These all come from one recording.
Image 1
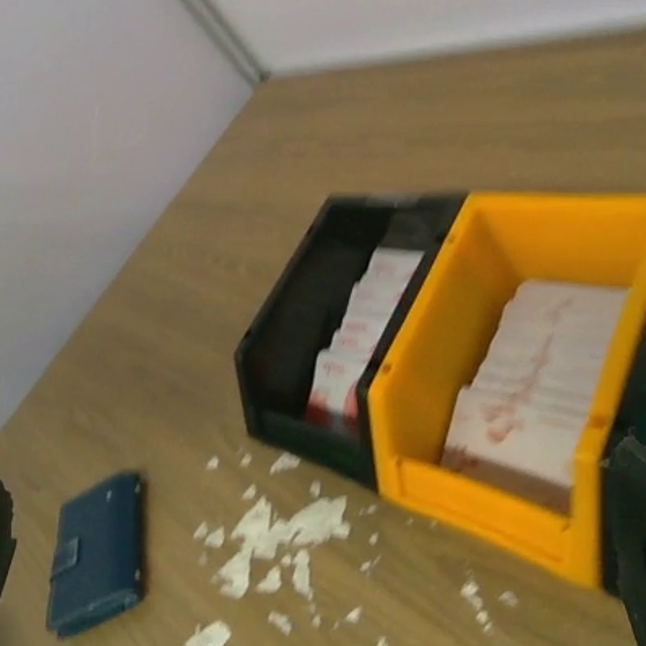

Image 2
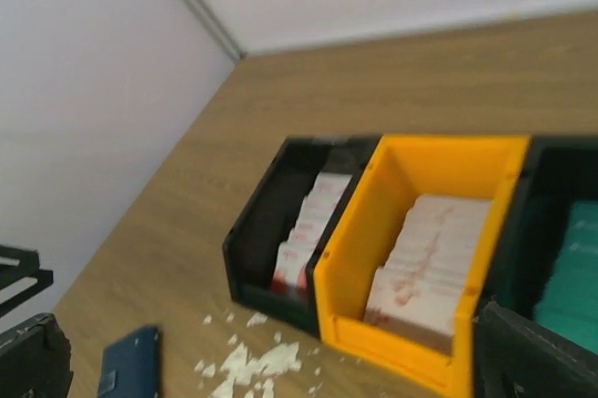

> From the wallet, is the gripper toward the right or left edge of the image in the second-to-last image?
right
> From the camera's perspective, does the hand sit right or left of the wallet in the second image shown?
right
